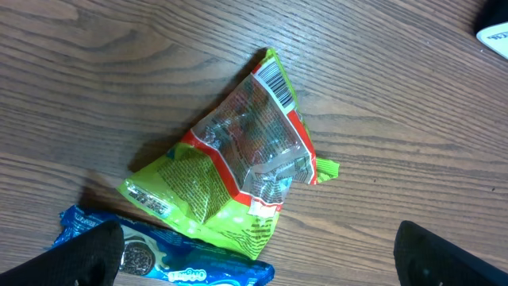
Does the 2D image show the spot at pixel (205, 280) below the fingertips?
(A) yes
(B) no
A
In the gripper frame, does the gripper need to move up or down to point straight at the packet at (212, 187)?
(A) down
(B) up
A
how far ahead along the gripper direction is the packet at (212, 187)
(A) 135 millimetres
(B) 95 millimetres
B
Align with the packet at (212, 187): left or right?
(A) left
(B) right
A
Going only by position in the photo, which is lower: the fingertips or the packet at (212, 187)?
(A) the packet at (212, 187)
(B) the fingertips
B
